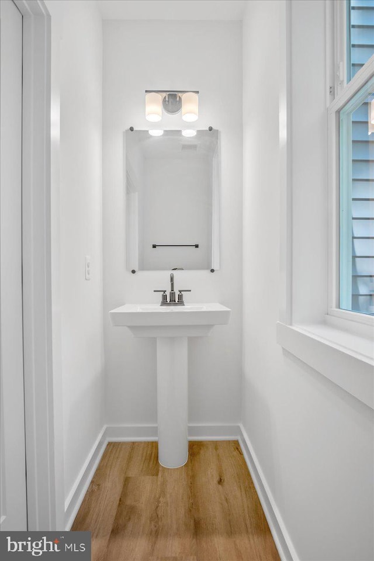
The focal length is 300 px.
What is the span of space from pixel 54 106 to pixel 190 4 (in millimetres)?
1371

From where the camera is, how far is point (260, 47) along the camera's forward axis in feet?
4.90

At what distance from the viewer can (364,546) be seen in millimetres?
620

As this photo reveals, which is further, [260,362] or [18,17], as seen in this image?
[260,362]

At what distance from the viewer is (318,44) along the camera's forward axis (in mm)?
1042

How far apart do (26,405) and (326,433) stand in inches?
37.8

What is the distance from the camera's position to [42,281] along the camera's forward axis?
1.05m

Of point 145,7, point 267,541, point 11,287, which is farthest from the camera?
point 145,7

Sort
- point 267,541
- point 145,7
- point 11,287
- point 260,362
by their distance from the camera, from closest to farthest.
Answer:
1. point 11,287
2. point 267,541
3. point 260,362
4. point 145,7

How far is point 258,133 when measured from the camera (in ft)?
5.10

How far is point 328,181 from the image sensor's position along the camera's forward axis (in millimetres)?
1050

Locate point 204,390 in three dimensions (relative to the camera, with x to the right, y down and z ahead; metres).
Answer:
(0.12, 0.72, 1.99)

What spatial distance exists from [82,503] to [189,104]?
7.33ft

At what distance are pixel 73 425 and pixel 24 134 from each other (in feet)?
3.93

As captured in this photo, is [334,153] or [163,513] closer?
[334,153]

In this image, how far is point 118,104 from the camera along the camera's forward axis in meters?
1.94

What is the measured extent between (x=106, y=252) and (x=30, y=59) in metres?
1.09

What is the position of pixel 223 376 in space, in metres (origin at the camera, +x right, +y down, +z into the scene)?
(0.24, 0.63, 1.99)

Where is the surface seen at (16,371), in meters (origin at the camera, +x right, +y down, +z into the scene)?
(-0.57, 0.30, 1.00)

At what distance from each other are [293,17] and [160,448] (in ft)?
6.58

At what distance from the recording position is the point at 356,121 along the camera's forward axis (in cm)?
93

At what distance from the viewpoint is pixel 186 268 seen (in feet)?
6.53
